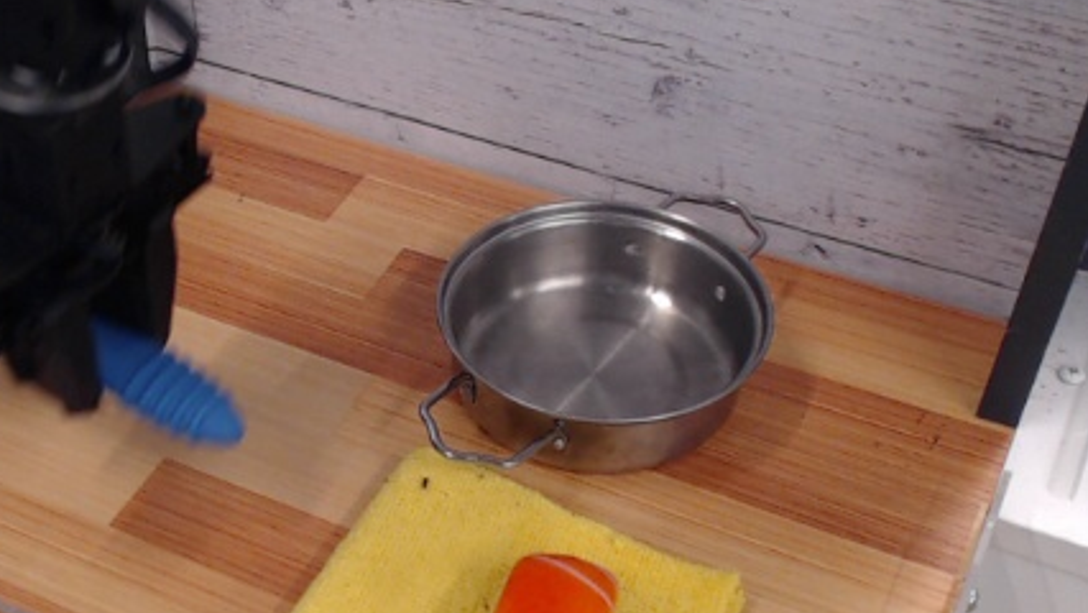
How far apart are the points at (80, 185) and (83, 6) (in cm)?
5.2
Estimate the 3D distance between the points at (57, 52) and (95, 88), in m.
0.01
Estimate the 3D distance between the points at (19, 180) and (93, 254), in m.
0.04
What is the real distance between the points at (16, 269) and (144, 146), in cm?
5.4
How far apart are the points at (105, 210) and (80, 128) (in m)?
0.03
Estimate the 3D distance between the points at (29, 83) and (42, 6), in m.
0.02
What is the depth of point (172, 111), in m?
0.43
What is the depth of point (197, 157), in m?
0.44
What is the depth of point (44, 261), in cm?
41.3
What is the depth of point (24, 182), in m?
0.39
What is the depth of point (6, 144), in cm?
38.2
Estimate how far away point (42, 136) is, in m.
0.37
